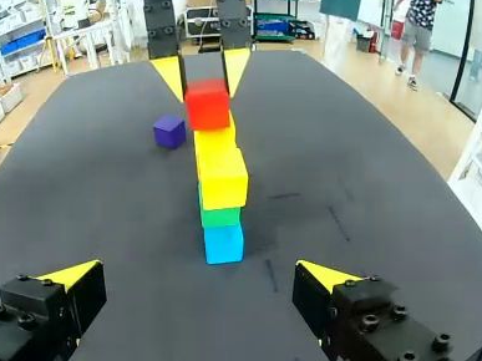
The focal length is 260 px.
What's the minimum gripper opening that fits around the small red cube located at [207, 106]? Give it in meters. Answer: approximately 0.031 metres
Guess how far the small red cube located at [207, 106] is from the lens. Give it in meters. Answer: approximately 0.186 metres
